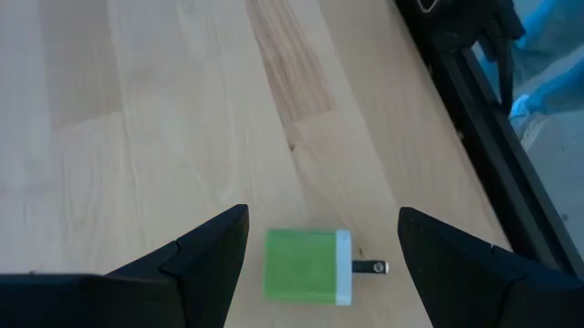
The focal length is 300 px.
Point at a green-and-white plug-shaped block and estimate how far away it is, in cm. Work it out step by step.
Location: (307, 265)
Edges: (264, 265), (352, 268)
Size in pixels = sqrt((352 - 264)**2 + (268 - 265)**2) = 88 px
Real size ~ 4.2 cm
Distance = focal length * real size / size in pixels = 300 * 4.2 / 88 = 14.3 cm
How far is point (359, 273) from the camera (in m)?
0.155
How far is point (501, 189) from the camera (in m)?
0.159
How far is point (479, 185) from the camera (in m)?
0.164
